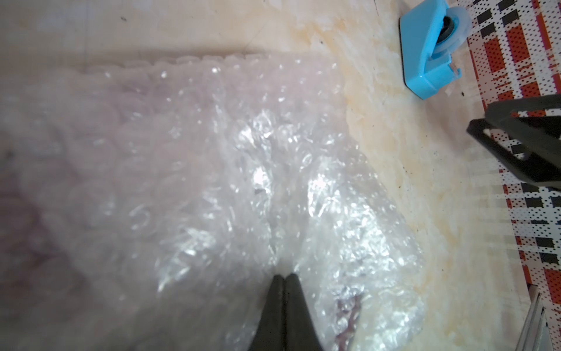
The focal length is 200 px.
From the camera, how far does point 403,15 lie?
26.0 cm

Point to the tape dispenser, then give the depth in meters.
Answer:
(428,52), 0.222 meters

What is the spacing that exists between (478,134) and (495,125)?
4.3 centimetres

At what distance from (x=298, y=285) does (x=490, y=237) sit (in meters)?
0.410

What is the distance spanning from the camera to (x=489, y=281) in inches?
11.29

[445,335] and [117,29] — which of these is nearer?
[117,29]

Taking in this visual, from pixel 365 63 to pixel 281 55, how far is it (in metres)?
0.106

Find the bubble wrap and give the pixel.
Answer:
(243,170)

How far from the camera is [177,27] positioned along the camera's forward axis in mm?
101

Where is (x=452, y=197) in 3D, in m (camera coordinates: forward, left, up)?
(0.260, -0.227, -0.030)

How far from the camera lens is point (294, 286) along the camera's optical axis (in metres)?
0.083

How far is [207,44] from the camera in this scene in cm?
10.7

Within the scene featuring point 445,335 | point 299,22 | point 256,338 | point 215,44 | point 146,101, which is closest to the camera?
point 256,338

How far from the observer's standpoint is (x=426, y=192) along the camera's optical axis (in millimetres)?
224

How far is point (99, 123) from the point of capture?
0.073m

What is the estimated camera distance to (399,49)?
239mm

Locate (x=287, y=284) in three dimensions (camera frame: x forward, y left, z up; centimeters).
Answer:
(8.4, -0.3, -4.4)

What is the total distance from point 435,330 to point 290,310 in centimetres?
21.6

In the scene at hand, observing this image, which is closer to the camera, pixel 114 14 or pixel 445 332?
pixel 114 14
